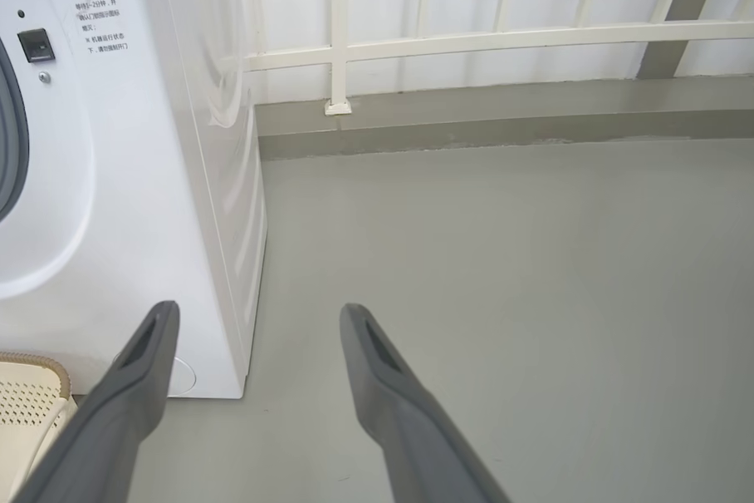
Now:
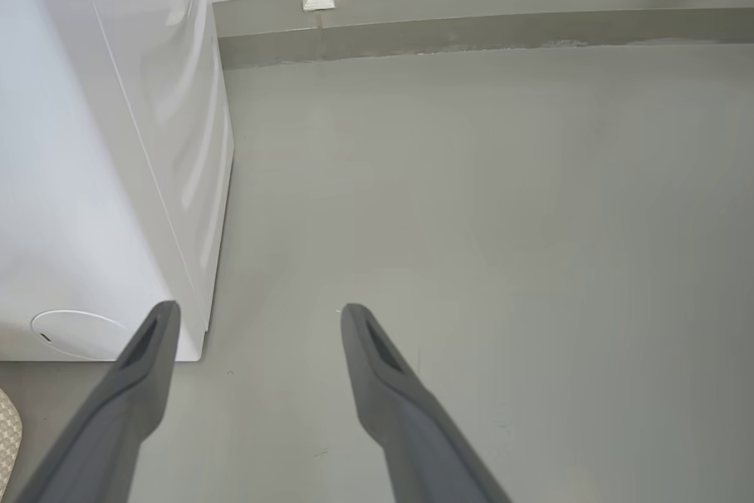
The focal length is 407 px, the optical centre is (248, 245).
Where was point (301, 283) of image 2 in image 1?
[326, 339]
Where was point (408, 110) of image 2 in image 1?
[416, 197]
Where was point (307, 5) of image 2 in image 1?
[328, 110]
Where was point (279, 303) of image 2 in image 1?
[307, 355]
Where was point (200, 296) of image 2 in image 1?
[244, 344]
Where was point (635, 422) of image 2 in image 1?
[613, 460]
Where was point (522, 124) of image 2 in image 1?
[515, 209]
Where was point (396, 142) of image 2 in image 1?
[406, 223]
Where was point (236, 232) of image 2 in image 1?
[270, 295]
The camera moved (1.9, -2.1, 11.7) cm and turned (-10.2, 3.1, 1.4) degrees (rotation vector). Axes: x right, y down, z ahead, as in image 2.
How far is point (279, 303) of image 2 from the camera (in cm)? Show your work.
Same point in image 1: (307, 355)
Lens distortion: small
Corrected for the turn = (307, 355) rotated by (10.2, -3.1, -1.4) degrees = (285, 278)
Disparity in y = 278 - 303 = -25 px
Pixels from centre = 278 - 245 = 33 px
Depth = (focal length · move down - pixels from centre · move ahead) / disparity = (407 · (-2.1) - 33 · 11.7) / (-25) = (-854.7 - 386.1) / (-25) = -1240.8 / (-25) = 49.6 cm
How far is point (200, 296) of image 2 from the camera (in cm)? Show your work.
Same point in image 1: (244, 344)
Lens distortion: small
Corrected for the turn = (244, 344) rotated by (10.2, -3.1, -1.4) degrees = (224, 270)
Disparity in y = 270 - 296 = -26 px
Pixels from centre = 270 - 245 = 25 px
Depth = (focal length · move down - pixels from centre · move ahead) / disparity = (407 · (-2.1) - 25 · 11.7) / (-26) = (-854.7 - 292.5) / (-26) = -1147.2 / (-26) = 44.1 cm
